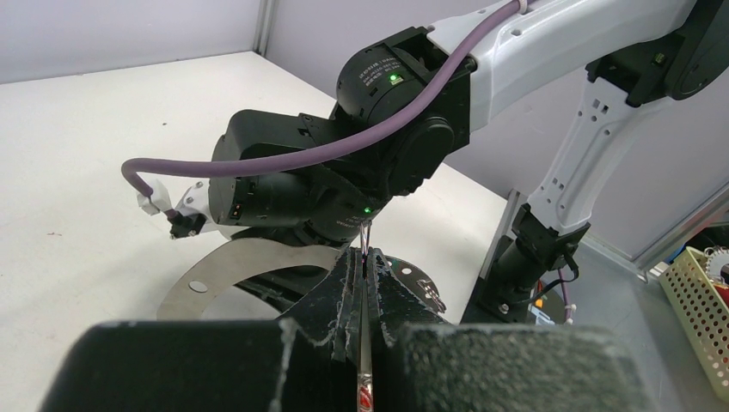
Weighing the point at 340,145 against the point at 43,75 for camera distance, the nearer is the point at 340,145.
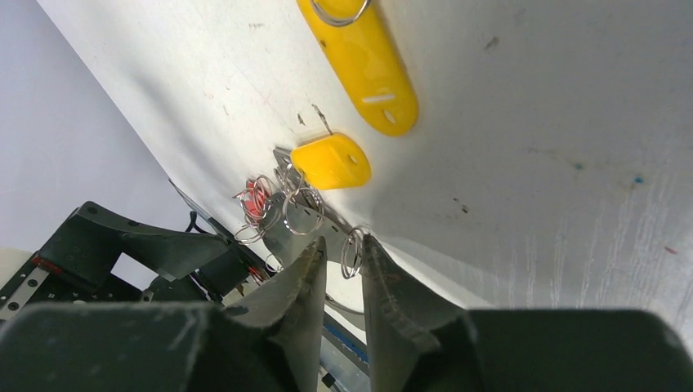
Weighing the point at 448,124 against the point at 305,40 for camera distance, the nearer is the point at 448,124.
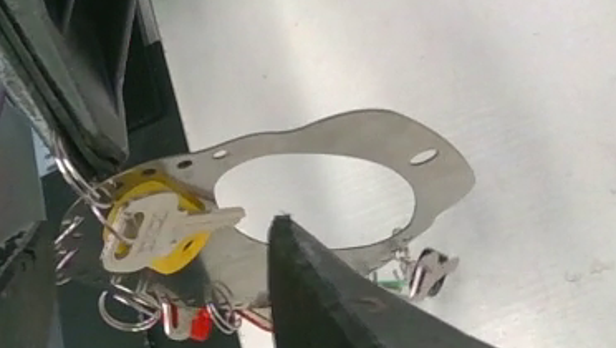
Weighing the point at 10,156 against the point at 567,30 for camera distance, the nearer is the point at 567,30.
